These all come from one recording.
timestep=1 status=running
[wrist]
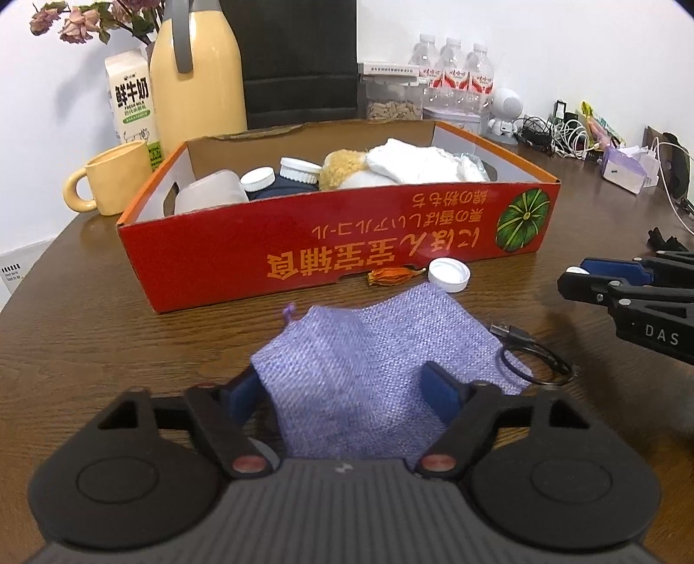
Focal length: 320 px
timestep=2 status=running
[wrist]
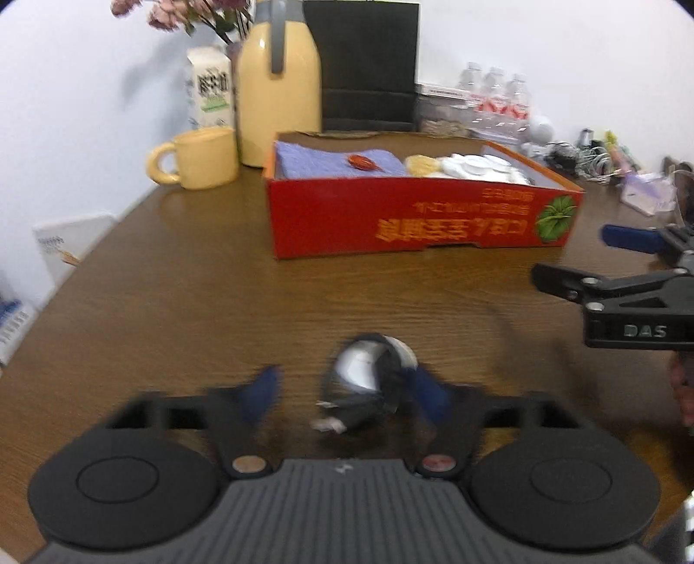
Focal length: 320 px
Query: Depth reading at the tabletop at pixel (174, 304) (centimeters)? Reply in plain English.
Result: Somewhere near 22.2 centimetres.
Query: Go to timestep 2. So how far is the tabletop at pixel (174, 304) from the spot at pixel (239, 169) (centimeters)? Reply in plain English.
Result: That's roughly 34.7 centimetres.
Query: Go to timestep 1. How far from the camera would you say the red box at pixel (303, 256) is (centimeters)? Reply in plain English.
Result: Estimated at 19.9 centimetres.
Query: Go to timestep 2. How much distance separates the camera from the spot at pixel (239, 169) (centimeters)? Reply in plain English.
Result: It's 49.4 centimetres away.
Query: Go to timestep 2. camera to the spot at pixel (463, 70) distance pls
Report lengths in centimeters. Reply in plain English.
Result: The depth is 60.2 centimetres.
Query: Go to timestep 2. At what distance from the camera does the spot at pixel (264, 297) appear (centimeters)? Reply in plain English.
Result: Somewhere near 23.1 centimetres.
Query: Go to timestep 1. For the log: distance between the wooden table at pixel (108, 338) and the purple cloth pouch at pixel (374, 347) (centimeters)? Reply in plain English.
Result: Just about 18.3 centimetres.
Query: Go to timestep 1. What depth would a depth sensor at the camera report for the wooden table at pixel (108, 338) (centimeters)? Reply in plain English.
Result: Around 18.2 centimetres.
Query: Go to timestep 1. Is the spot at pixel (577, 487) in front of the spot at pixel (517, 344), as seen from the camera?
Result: yes
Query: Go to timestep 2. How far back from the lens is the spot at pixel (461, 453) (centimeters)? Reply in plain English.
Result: Roughly 6.2 centimetres from the viewpoint.
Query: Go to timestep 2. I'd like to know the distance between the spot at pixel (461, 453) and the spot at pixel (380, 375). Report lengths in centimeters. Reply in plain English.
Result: I'd say 8.3 centimetres.
